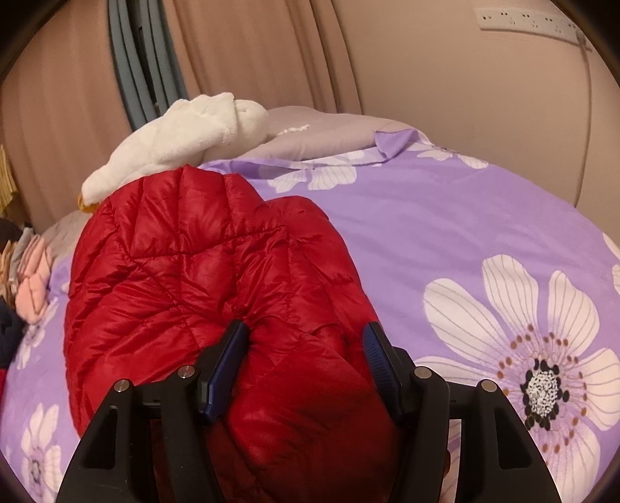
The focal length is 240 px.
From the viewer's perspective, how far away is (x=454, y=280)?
0.176 metres

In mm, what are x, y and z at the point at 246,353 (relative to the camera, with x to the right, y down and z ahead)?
(-30, 39, 101)

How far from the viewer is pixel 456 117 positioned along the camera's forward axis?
2.243ft

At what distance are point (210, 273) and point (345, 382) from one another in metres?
0.093

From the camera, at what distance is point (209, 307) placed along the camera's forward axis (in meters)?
0.121

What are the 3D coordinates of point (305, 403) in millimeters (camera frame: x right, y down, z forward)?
(-3, 47, 72)

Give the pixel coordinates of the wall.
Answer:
[484,96]

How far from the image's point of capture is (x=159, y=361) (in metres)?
0.098

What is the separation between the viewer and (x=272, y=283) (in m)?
0.125

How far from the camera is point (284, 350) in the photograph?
96 millimetres

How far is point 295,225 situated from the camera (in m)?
0.161

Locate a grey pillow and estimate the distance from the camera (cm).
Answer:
(317,139), 46.7 cm

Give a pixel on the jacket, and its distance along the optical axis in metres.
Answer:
(186, 271), 0.130 metres

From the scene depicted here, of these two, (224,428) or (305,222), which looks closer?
(224,428)

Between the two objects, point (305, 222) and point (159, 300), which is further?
point (305, 222)

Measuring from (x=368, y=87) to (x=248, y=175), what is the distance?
3.650 feet

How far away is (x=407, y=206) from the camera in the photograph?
27.5cm

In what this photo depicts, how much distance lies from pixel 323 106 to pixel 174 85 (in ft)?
2.692

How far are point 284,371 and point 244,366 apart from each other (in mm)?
21

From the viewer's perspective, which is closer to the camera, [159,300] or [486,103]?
[159,300]
